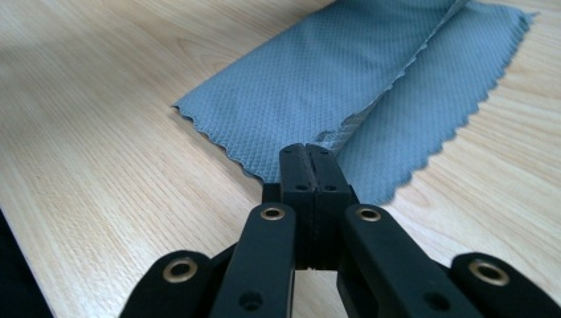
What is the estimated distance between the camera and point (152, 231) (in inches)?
4.95

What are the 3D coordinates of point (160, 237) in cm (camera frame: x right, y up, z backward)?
(-5.1, -3.4, -12.4)

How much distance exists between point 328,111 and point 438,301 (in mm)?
126

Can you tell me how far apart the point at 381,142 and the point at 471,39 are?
0.415ft

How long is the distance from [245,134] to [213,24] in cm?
12.3

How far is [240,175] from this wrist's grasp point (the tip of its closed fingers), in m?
0.041

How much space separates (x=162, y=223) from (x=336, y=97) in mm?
115

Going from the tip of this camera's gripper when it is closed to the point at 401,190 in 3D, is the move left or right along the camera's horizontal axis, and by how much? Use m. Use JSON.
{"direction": "right", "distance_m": 0.047}

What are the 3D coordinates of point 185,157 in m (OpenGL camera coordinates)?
(-0.049, 0.001, -0.149)

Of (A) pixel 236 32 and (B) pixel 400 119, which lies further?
(A) pixel 236 32

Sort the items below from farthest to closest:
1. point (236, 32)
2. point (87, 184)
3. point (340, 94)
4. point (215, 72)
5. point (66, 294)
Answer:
point (236, 32) > point (215, 72) > point (340, 94) > point (87, 184) > point (66, 294)

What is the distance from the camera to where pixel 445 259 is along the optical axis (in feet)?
0.372

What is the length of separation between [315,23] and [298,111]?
0.303ft

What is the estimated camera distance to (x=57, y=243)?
0.406ft

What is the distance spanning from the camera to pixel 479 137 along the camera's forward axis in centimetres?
15.0

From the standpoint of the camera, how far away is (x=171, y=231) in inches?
4.93

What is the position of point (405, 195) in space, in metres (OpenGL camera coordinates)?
(0.057, -0.017, -0.131)

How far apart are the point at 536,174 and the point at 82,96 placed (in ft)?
0.840

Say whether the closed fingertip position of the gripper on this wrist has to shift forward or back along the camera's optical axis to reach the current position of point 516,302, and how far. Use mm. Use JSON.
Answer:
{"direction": "back", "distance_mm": 65}

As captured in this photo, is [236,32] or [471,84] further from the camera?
[236,32]

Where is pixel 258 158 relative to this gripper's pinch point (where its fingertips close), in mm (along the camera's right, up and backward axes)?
(-19, 7, -31)

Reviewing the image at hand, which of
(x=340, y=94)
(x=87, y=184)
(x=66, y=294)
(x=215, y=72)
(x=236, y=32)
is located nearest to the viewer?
(x=66, y=294)

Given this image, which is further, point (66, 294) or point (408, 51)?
point (408, 51)

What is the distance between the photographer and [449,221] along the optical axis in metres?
0.122

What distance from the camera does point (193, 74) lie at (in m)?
0.191

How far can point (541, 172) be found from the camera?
135 millimetres

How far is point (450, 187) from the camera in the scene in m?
0.133
